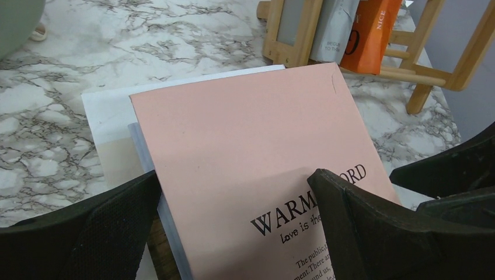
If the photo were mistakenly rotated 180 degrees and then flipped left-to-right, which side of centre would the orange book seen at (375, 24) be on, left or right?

right

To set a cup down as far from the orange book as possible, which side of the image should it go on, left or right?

left

